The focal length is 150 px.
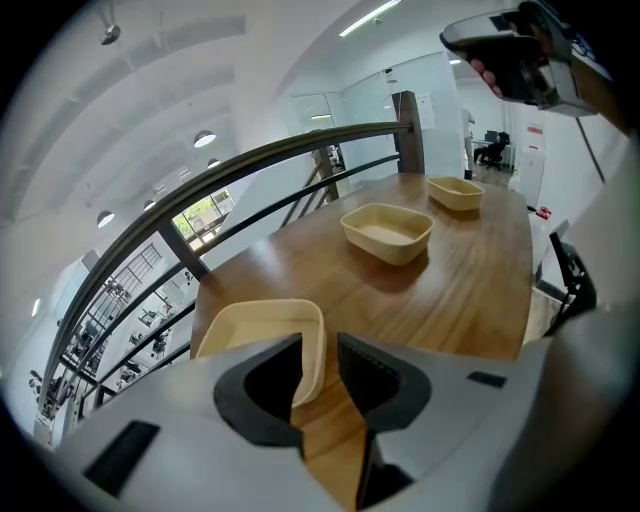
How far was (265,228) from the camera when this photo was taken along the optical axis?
2078 millimetres

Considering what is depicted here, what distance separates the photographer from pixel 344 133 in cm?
61.1

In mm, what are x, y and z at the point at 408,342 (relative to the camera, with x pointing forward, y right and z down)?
(139, 98, 92)

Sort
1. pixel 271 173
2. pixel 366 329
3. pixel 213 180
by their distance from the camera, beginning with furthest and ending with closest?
1. pixel 271 173
2. pixel 213 180
3. pixel 366 329

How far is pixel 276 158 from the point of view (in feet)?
1.705

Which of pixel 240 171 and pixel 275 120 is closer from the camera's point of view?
pixel 240 171

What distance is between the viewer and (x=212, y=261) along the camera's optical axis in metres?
1.770

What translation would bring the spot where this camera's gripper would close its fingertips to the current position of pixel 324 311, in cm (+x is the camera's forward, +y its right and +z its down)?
(9.7, 0.0, 2.1)

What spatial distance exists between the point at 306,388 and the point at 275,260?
27.9 cm

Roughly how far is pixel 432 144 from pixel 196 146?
193.36 inches

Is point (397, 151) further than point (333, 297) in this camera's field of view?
Yes

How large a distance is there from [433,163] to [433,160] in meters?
0.060

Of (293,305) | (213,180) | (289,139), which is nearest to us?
(293,305)

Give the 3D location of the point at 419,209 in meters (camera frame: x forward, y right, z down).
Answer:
(0.345, 0.266, -0.130)

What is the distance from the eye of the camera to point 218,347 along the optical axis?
158 millimetres

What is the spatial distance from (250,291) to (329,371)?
0.221 m

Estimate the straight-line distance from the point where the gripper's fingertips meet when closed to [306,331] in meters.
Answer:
0.091

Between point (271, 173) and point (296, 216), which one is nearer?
point (271, 173)

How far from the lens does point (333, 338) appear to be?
6.75 inches

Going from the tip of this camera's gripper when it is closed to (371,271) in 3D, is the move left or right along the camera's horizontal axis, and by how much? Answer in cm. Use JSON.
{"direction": "right", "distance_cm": 7.8}

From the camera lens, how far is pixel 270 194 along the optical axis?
199.4cm

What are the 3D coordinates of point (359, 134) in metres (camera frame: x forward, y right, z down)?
(0.661, 0.219, -0.669)

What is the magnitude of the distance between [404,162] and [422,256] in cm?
112.3

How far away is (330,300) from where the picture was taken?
0.718 feet

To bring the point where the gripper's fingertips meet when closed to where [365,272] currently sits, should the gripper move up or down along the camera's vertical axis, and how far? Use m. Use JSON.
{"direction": "up", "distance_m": 0.031}

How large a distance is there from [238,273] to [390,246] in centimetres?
35.6

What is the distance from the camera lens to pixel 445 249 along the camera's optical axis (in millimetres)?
219
